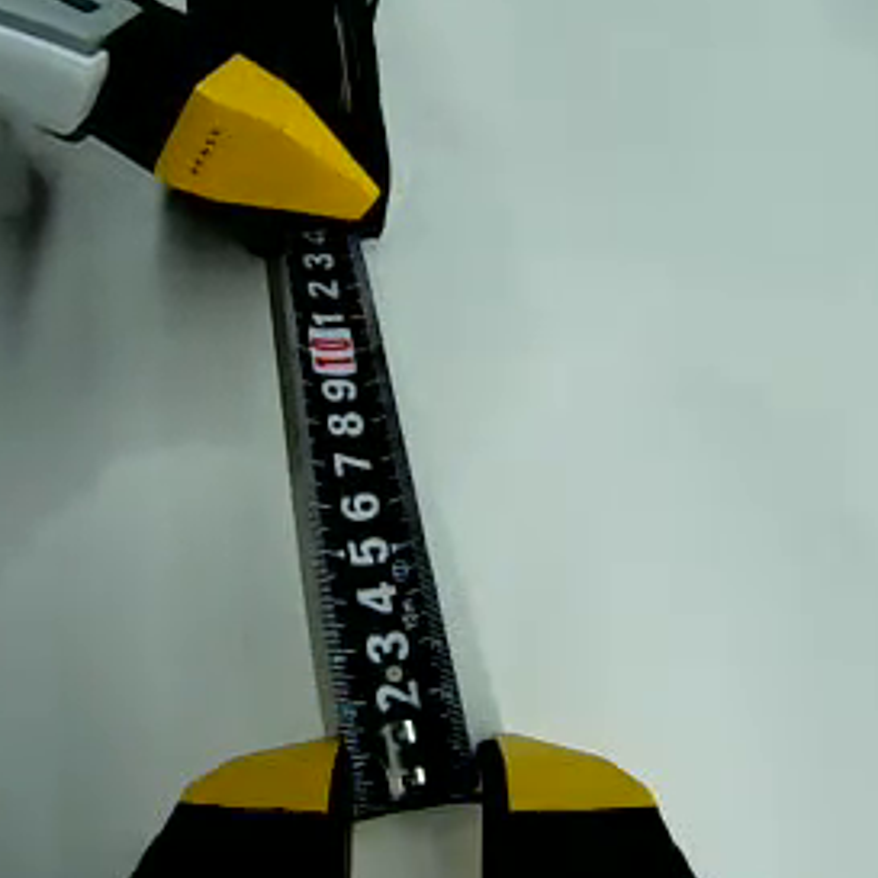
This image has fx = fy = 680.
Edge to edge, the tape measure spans 2.3 centimetres.
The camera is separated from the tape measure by 11.5 centimetres.
